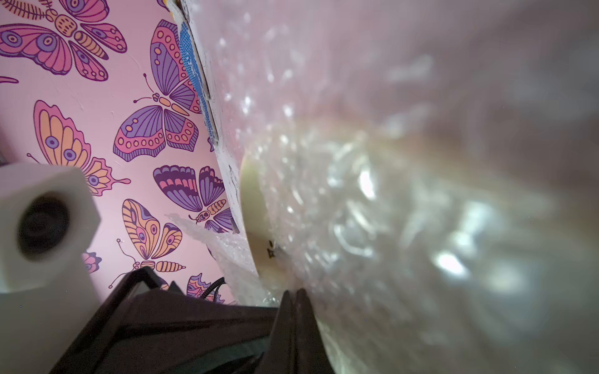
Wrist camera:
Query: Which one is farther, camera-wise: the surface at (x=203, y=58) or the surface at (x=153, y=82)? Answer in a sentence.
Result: Of the pair the surface at (x=203, y=58) and the surface at (x=153, y=82), the one farther out is the surface at (x=153, y=82).
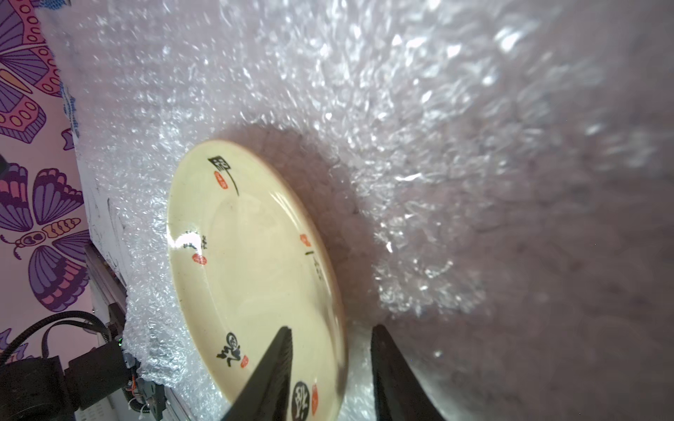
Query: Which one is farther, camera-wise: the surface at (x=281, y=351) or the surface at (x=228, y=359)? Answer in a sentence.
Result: Of the pair the surface at (x=281, y=351) and the surface at (x=228, y=359), the one farther out is the surface at (x=228, y=359).
